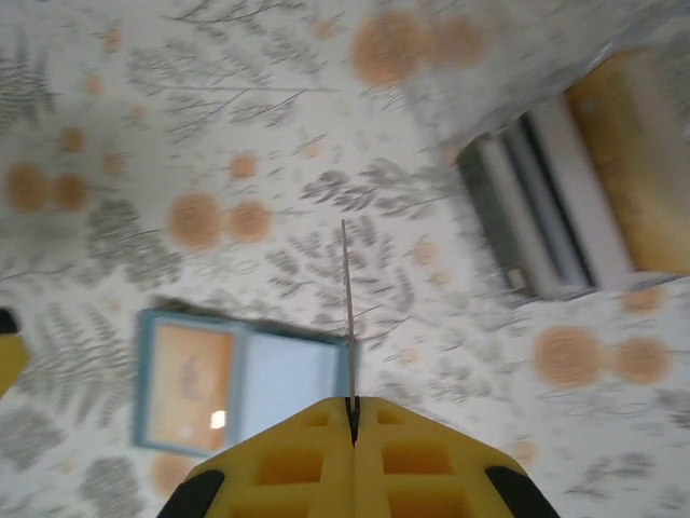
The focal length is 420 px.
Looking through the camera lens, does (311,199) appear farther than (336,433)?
Yes

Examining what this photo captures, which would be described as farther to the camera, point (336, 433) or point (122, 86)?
point (122, 86)

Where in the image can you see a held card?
(350,351)

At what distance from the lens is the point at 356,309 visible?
0.28m

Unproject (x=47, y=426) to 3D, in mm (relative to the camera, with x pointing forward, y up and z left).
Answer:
(338, -137, 244)

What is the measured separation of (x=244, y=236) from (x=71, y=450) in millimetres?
232

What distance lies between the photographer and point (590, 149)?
0.592ft

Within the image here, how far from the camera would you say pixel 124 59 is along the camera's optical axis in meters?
0.30

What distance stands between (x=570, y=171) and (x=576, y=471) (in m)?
0.20

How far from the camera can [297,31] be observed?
0.27 meters

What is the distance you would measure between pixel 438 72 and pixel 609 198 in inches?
5.16

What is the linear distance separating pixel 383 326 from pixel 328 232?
7.2cm

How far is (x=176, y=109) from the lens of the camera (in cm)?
29.3

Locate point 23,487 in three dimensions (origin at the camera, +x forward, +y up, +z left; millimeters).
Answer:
(348, -190, 271)

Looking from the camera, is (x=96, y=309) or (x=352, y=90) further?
(x=96, y=309)

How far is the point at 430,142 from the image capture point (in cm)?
26.2

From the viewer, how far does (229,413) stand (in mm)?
292

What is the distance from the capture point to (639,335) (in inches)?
9.75
